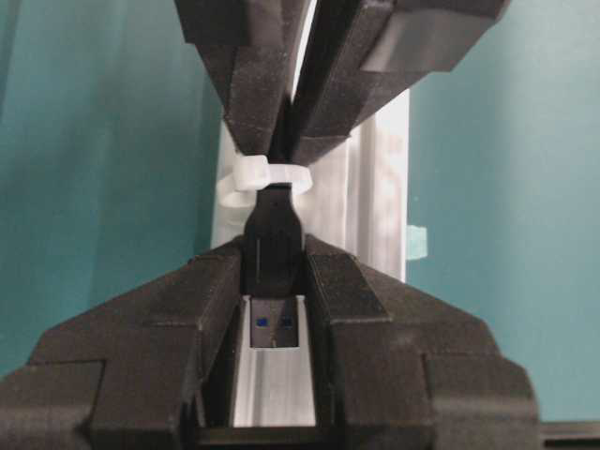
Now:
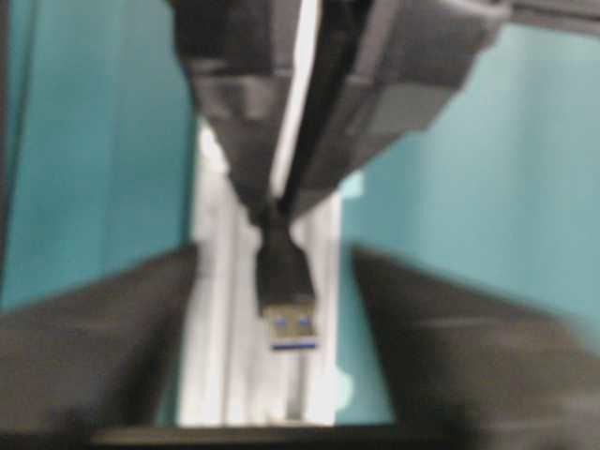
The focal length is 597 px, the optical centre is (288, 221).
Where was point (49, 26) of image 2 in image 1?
[28, 42]
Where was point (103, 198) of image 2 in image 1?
[89, 261]
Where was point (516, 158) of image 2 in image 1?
out of view
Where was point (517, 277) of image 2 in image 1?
out of view
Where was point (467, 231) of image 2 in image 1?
[567, 307]
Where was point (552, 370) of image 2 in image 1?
on the gripper
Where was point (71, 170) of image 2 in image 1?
[49, 224]
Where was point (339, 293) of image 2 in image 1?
hidden
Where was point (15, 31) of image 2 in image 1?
out of view
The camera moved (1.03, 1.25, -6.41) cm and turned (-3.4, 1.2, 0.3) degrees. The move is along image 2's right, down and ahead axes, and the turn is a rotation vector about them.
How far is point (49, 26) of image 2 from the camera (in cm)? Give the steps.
In image 1: (28, 42)
Lens distortion: small
Without the rotation = (28, 42) rotated by (3.4, -1.2, -0.3) degrees = (7, 2)
Shift in x = 7 - 49 = -42 px
Pixels from centre = 7 - 288 = -281 px
Depth = (focal length · move right - pixels from centre · move ahead) / shift = (597 · 1.03 - (-281) · (-6.41)) / (-42) = (614.91 - 1801.21) / (-42) = -1186.3 / (-42) = 28.2 cm
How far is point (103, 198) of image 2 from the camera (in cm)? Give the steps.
In image 1: (89, 261)
Lens distortion: small
Without the rotation = (89, 261) rotated by (3.4, -1.2, -0.3) degrees = (76, 227)
Shift in y = 227 - 198 = 29 px
Pixels from centre = 227 - 221 = 6 px
Depth = (focal length · move down - pixels from centre · move ahead) / shift = (597 · 1.25 - 6 · (-6.41)) / 29 = (746.25 - (-38.46)) / 29 = 784.71 / 29 = 27.1 cm
